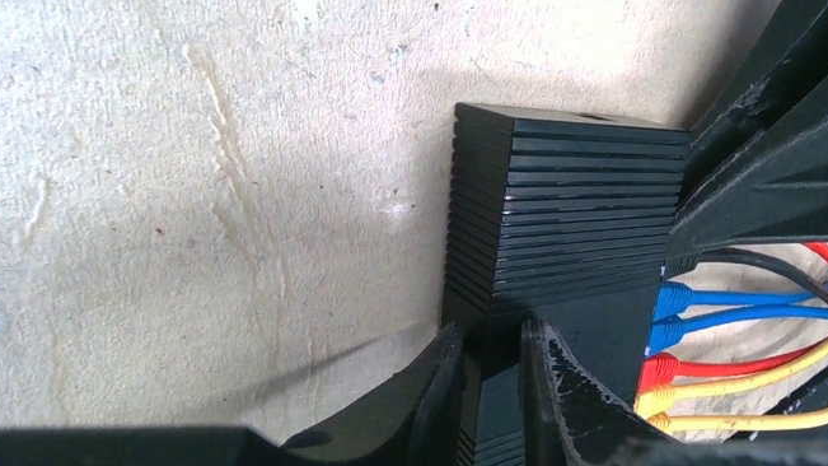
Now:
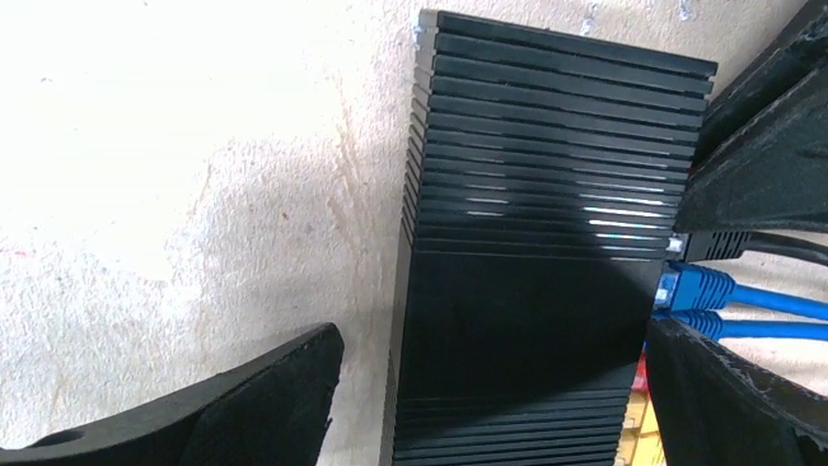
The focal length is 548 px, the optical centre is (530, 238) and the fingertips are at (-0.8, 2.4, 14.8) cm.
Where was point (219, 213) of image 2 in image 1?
[68, 238]
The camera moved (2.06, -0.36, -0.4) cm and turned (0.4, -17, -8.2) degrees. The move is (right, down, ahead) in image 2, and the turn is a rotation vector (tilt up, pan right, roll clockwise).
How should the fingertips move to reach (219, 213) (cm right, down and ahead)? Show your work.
In image 1: (68, 238)
Lens distortion: small
Corrected for the turn = (68, 238) rotated by (-0.4, 17, 8.2) degrees = (299, 197)
Parallax in x = 299 - 219 = 80 px
Pixels from centre = 299 - 530 = -231 px
Depth = (focal length × move right - pixels from centre × move ahead) / parallax = (548 × 2.06 - (-231) × (-0.4)) / 80 = (1128.88 - 92.4) / 80 = 1036.48 / 80 = 13.0 cm
Right of the camera = (x - centre x) × depth / focal length = (219 - 530) × 13.0 / 548 = -7.4 cm
Down from the camera = (y - centre y) × depth / focal length = (213 - 238) × 13.0 / 548 = -0.6 cm
Offset = (right, down, depth) - fingertips = (-7.4, -0.6, 13.0) - (-0.8, 2.4, 14.8) = (-6.6, -3.0, -1.8) cm
Between the fingers? no
